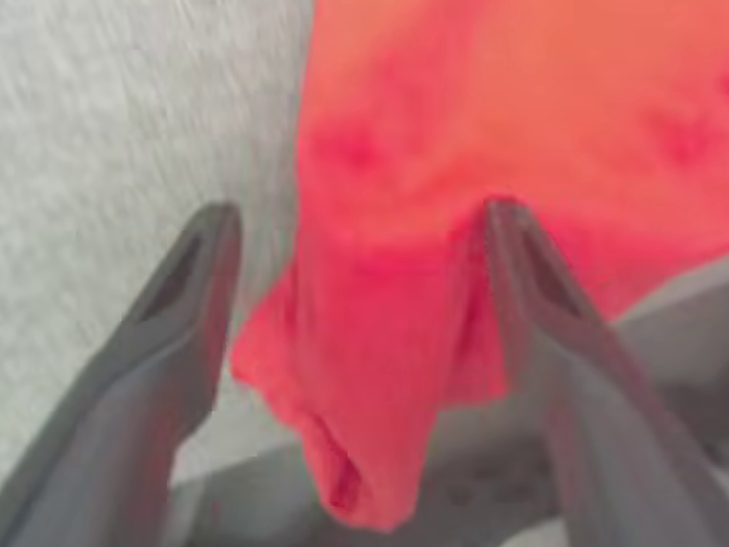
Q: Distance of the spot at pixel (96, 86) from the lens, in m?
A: 0.120m
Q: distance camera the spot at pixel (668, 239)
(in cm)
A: 15.2cm
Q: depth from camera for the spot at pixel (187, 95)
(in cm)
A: 12.5cm
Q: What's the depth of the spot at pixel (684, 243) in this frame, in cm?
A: 15.3cm
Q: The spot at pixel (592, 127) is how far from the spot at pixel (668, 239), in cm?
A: 3.2cm
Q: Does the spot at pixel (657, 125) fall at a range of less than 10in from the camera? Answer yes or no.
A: Yes
